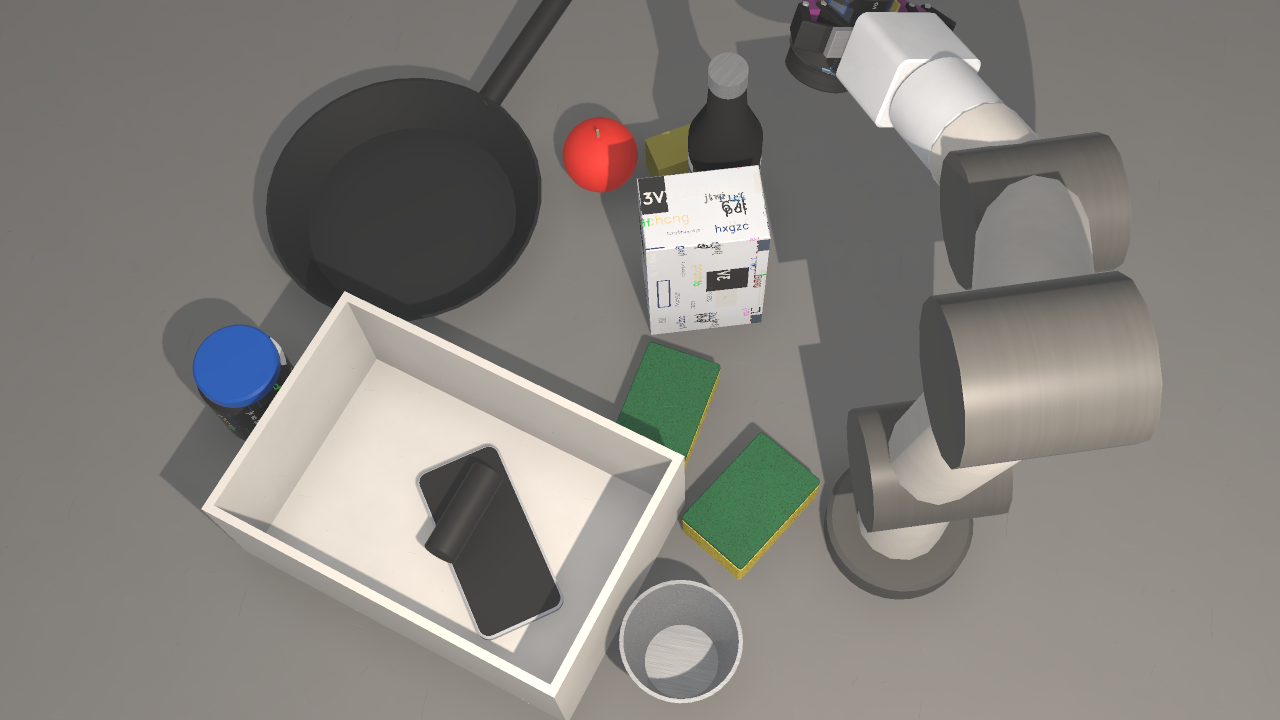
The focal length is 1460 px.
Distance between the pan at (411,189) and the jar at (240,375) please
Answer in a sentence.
I get 257 mm.
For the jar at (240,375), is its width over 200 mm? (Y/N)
N.
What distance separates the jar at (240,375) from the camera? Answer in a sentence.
The jar at (240,375) sits about 1149 mm away.
